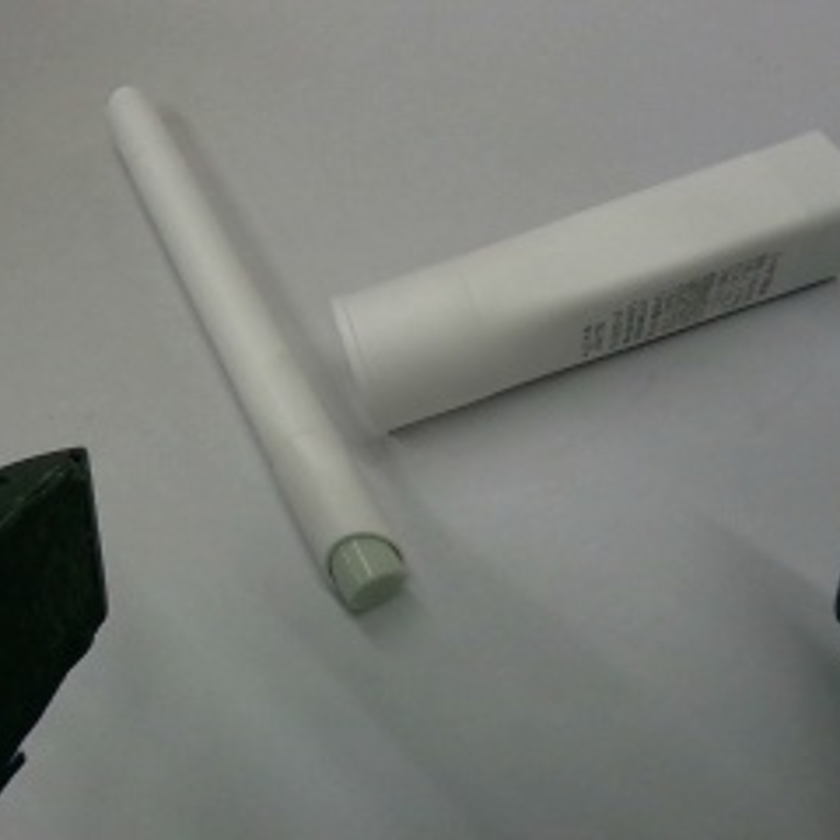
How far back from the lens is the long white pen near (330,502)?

11.9 cm

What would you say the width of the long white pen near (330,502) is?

1.2 cm

